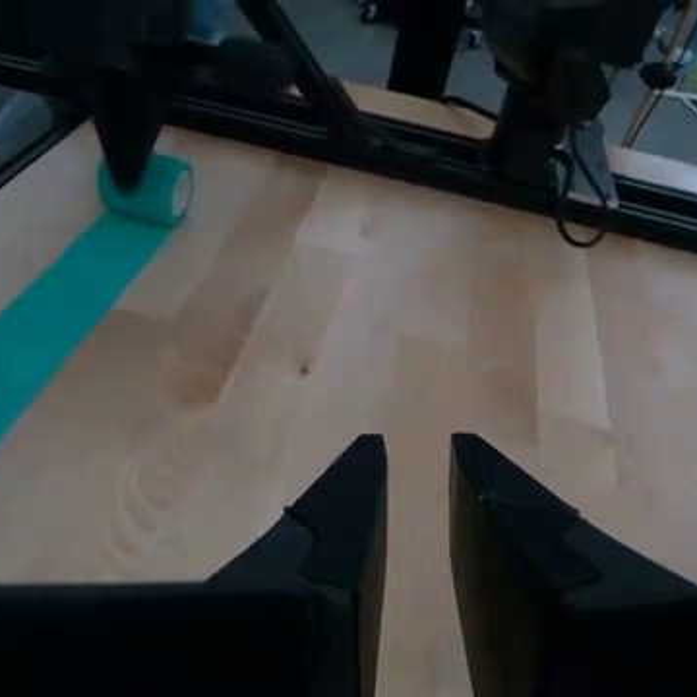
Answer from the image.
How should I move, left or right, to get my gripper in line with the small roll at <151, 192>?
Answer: Left.
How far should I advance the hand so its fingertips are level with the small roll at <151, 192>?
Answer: Around 0.331m.
